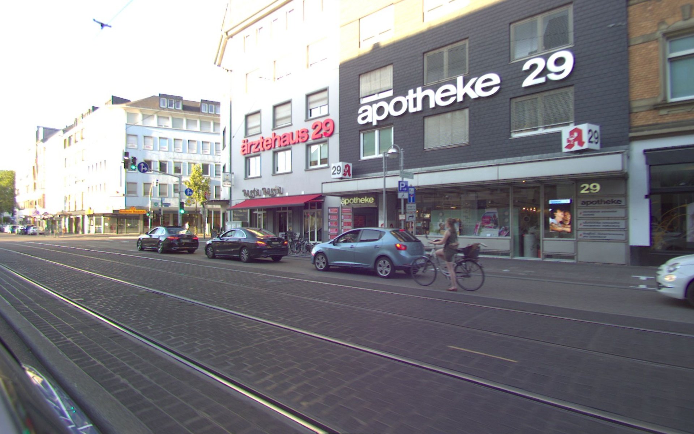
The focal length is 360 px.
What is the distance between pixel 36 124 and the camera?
7440 centimetres

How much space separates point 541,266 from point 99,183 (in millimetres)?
54754

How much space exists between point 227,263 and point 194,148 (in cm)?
4125

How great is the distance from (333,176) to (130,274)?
12.8 metres

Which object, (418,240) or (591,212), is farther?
(591,212)

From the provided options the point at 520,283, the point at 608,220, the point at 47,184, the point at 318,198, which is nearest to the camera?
the point at 520,283

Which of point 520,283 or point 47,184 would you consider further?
point 47,184

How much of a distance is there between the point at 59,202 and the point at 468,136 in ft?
242

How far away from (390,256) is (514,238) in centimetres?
739

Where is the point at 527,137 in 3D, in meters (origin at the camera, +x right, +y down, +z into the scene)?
(7.37, -3.02, 14.29)

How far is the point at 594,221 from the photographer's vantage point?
12.9m

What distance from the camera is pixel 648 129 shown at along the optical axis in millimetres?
11921

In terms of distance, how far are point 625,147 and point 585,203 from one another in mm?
2161

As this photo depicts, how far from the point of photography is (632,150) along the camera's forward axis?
40.0 feet

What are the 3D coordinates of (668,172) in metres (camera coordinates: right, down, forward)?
(11.37, -1.46, 12.56)

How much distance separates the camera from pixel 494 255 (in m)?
15.5

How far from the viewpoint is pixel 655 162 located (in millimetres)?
11717

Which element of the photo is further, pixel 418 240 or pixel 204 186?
pixel 204 186

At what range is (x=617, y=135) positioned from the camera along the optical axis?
1242 centimetres

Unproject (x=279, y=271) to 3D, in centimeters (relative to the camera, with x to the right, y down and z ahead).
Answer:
(-205, 178, 1192)

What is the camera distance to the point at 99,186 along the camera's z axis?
49480mm

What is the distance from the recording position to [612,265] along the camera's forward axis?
41.1 feet

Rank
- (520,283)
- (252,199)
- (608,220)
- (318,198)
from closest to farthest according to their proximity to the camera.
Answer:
1. (520,283)
2. (608,220)
3. (318,198)
4. (252,199)
